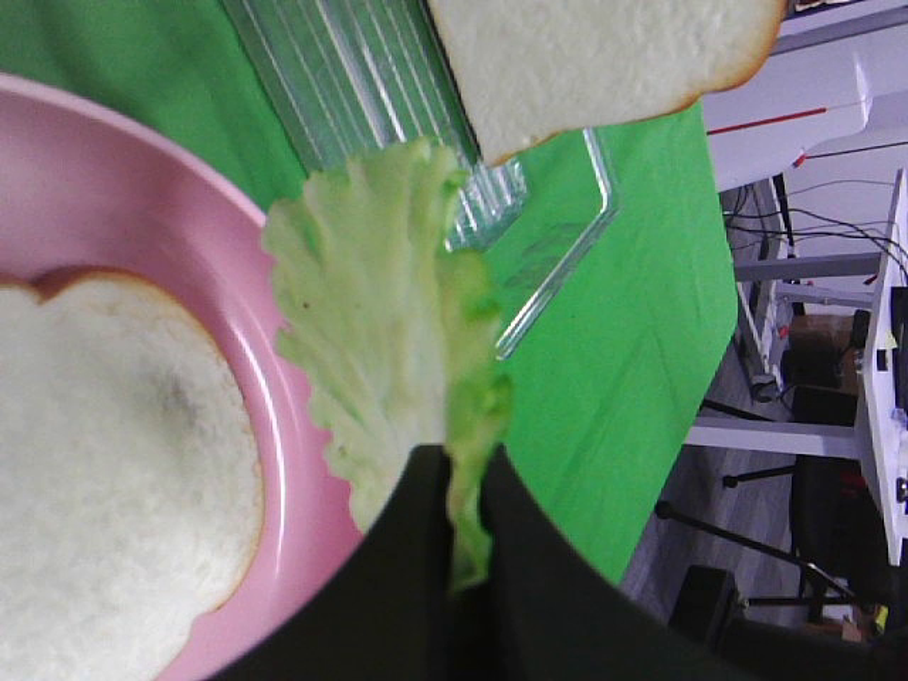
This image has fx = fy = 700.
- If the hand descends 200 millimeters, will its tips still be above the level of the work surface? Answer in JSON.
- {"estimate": false}
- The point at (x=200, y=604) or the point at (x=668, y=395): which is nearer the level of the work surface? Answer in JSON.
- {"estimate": "point at (x=668, y=395)"}
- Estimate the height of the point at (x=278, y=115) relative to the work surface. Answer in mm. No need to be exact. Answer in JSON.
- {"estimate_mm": 0}
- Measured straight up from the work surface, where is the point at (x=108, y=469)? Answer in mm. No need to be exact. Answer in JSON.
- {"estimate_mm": 27}
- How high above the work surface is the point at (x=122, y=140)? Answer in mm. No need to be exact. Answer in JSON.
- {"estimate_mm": 29}
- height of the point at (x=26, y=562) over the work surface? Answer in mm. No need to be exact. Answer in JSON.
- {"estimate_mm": 26}
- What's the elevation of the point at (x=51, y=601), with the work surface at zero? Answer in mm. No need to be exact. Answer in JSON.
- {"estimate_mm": 26}
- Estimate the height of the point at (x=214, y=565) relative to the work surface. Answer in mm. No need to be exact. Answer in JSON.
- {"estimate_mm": 23}
